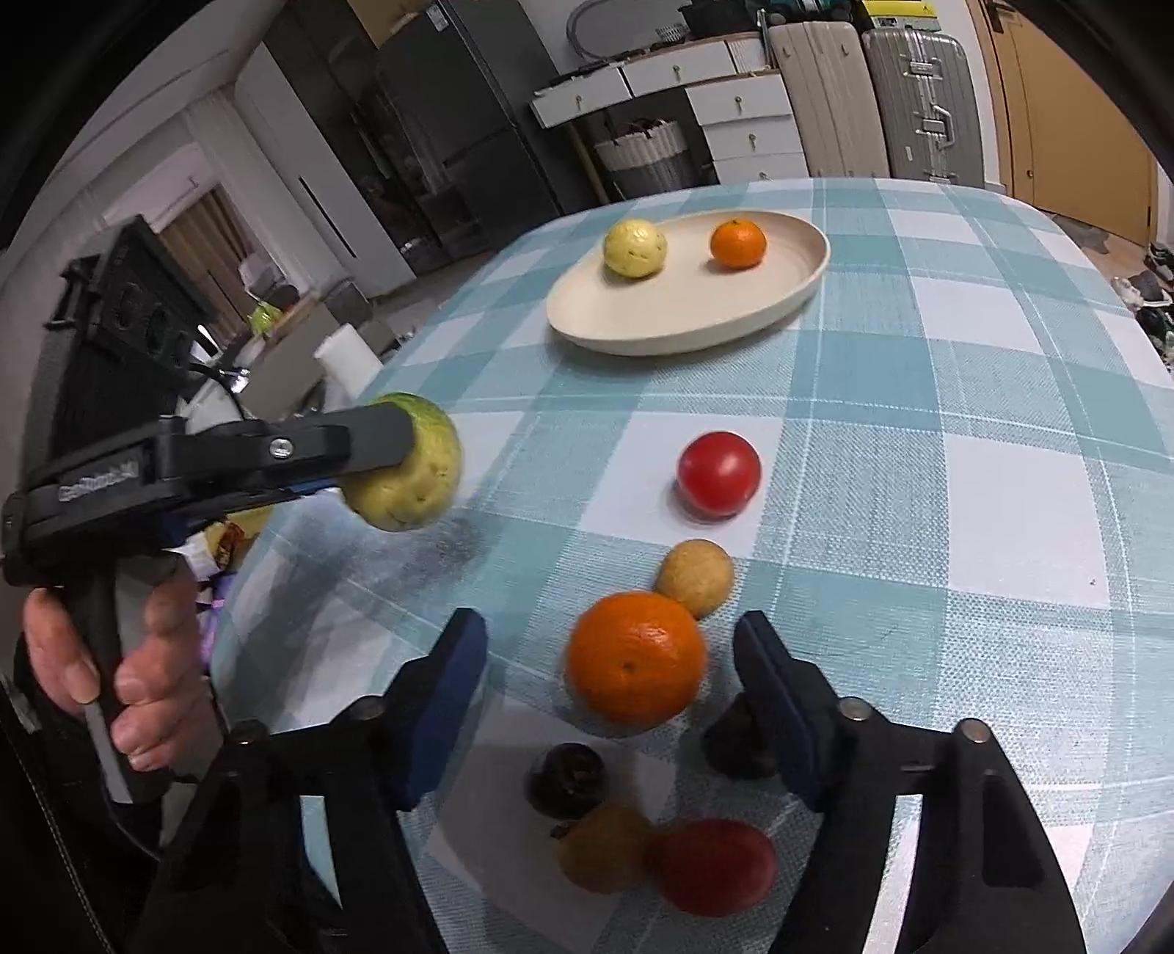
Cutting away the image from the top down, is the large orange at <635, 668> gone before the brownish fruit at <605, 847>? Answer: Yes.
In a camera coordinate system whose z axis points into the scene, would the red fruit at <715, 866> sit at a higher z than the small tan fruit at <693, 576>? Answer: No.
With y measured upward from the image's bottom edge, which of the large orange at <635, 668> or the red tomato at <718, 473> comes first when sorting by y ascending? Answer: The large orange.
